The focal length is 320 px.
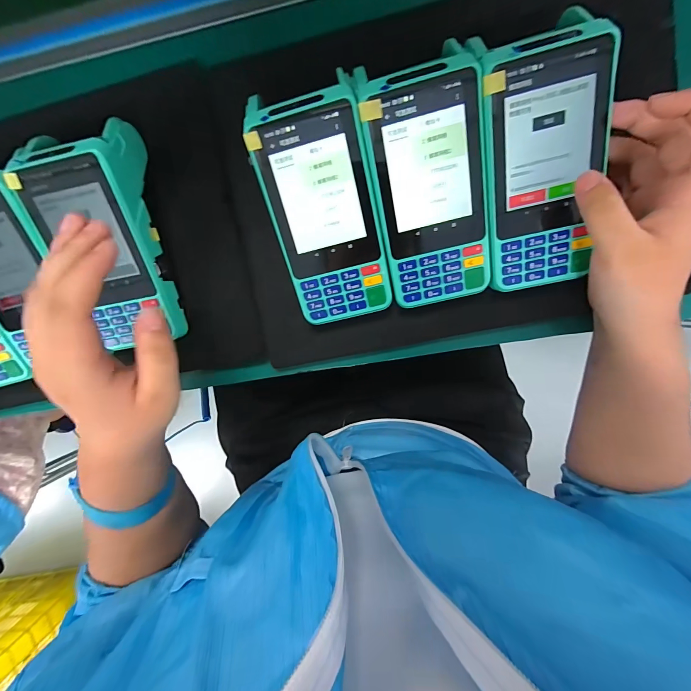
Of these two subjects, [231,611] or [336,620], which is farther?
[231,611]

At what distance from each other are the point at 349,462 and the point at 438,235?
200mm

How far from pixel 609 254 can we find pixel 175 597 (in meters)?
0.337

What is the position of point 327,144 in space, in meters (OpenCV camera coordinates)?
(-0.011, -0.131, 0.210)

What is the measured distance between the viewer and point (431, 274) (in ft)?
0.795

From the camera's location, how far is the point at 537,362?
467mm

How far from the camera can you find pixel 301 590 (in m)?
0.174

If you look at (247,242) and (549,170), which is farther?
(247,242)

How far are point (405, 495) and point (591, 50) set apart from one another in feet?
0.954

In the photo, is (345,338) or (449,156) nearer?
(449,156)

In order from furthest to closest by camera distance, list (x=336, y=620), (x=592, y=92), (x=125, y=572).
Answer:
(x=125, y=572) > (x=592, y=92) > (x=336, y=620)

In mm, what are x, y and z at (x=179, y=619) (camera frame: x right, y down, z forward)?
(-94, 155, 183)

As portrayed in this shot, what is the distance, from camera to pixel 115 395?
17.7 cm

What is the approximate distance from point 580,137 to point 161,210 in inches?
12.23

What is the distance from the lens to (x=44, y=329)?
0.156 metres

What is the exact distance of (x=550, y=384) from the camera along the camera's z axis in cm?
45.6

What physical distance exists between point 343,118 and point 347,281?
0.104 m

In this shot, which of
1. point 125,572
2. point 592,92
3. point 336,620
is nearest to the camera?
point 336,620

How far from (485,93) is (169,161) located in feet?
0.802

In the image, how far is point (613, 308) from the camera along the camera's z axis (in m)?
0.220

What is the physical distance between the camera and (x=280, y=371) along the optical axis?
0.298m

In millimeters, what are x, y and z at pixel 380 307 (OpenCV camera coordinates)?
(28, -30, 256)

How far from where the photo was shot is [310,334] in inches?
12.15
